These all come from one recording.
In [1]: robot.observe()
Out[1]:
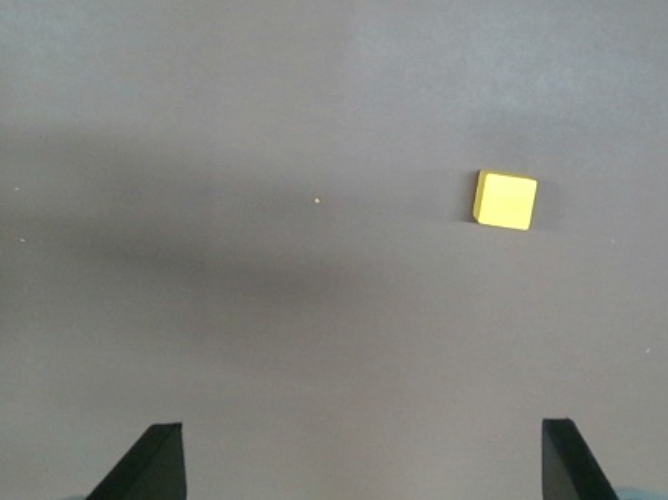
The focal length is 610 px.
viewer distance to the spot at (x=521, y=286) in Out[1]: 0.63 metres
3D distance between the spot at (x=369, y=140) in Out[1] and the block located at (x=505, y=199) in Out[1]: 0.15 metres
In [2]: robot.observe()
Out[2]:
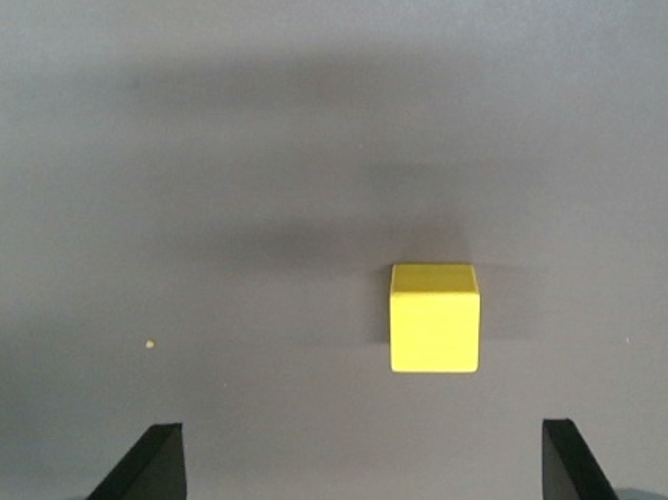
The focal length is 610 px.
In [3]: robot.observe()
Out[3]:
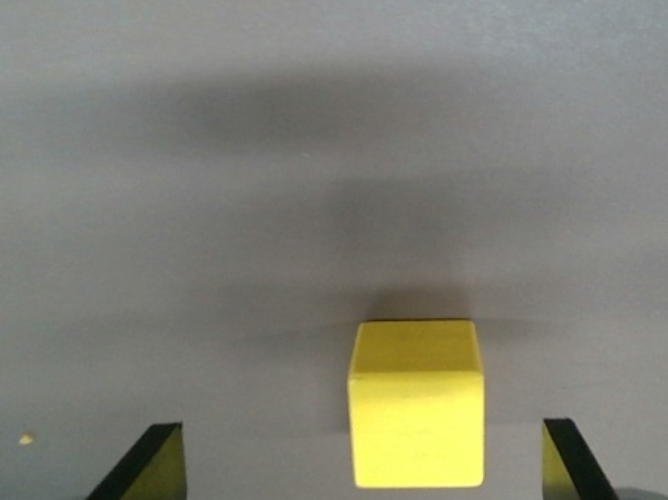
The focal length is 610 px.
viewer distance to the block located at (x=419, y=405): 0.23 metres
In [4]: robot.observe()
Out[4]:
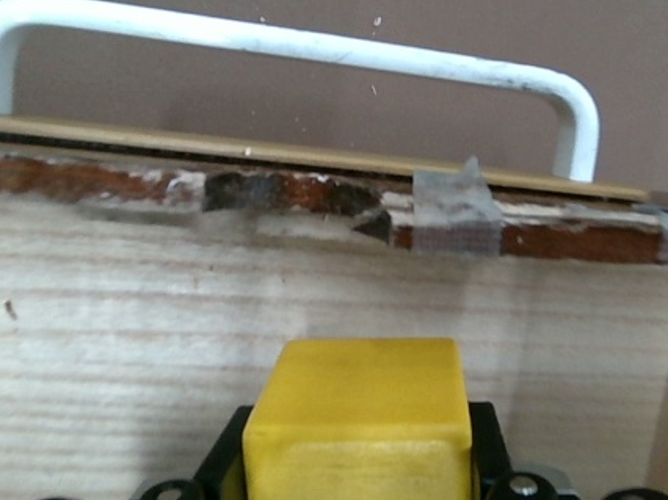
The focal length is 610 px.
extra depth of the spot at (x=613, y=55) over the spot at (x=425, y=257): 0.10 metres
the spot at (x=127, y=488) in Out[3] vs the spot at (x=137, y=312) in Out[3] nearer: the spot at (x=127, y=488) in Out[3]
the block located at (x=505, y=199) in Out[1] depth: 0.57 metres
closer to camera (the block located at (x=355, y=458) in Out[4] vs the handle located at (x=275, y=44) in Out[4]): the block
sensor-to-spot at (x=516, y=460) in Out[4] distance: 0.23 metres
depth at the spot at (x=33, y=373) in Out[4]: 0.20 metres
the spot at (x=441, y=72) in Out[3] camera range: 0.23 metres
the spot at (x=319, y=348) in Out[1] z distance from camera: 0.67 metres
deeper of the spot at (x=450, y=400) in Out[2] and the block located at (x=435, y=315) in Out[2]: the spot at (x=450, y=400) in Out[2]
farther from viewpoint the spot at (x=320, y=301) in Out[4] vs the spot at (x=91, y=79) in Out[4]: the spot at (x=91, y=79) in Out[4]
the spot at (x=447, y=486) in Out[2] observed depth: 0.43 metres
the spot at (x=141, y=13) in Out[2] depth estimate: 0.35 metres
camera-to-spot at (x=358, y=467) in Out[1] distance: 0.70 metres
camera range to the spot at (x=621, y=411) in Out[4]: 0.23 metres
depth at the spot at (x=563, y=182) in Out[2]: 0.35 metres
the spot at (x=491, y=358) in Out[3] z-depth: 0.27 metres
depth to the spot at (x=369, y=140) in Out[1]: 0.62 metres
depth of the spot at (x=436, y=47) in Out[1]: 0.59 metres
